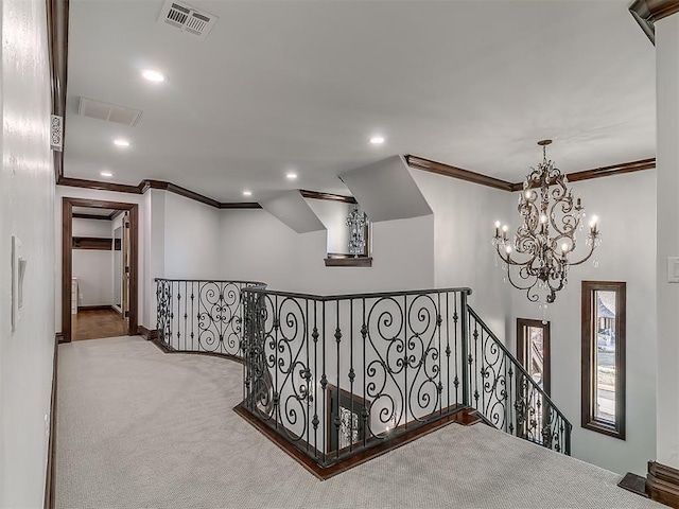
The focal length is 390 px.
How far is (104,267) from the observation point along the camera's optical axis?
1006 cm

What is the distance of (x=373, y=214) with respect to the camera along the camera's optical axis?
5.23 metres

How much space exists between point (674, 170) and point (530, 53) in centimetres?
103

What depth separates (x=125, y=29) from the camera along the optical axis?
2.02m

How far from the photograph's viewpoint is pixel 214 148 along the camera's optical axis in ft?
13.4

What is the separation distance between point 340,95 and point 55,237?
4727 mm

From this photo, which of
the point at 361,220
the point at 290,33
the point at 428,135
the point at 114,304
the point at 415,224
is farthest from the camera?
the point at 114,304

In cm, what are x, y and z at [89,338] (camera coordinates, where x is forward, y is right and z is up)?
(581, -375, -127)

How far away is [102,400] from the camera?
10.5ft

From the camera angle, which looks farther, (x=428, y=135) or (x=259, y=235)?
(x=259, y=235)

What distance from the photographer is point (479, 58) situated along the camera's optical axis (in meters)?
2.32

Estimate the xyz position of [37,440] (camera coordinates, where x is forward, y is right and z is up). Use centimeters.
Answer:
(128, -100, -61)

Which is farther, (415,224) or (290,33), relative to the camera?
(415,224)

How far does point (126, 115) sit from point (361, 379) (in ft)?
13.6

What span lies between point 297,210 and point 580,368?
185 inches

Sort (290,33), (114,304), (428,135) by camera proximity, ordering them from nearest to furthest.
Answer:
1. (290,33)
2. (428,135)
3. (114,304)

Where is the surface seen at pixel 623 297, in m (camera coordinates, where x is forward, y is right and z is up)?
(4.79, 3.51, -0.53)

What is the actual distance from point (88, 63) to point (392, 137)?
2420 mm

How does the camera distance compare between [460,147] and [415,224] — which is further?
[415,224]

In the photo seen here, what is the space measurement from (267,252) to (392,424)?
3838 millimetres

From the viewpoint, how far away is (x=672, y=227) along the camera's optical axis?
1743 mm

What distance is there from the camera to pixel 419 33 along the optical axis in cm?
207

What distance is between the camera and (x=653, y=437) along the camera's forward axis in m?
4.57
